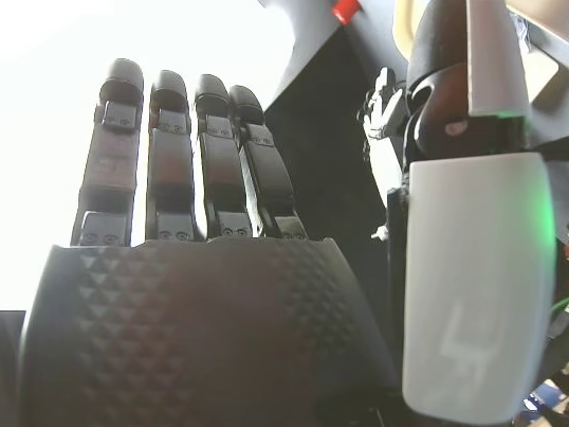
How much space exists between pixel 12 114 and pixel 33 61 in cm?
8.4

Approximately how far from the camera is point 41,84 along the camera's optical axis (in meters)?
0.465

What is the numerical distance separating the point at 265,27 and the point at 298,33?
7.3cm

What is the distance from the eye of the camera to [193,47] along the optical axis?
534 mm

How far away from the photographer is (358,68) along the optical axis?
2.567ft

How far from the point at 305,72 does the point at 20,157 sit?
531mm

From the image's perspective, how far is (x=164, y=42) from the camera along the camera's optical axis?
20.08 inches

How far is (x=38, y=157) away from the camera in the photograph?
519mm

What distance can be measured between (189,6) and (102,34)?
0.133m

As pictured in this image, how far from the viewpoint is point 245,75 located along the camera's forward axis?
0.611 m

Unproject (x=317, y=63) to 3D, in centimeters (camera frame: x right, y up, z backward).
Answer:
(7.0, 31.8, -70.3)

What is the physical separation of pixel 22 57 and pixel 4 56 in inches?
0.78

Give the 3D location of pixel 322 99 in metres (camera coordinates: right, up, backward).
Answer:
(0.086, 0.263, -0.769)

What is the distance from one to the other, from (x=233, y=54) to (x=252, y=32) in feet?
0.161

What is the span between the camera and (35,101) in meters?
0.472

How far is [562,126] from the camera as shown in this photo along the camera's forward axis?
0.347 m

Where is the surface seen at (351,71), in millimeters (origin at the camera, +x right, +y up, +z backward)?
(156, 331, -775)

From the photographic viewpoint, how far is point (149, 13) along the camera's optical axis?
1.555 ft
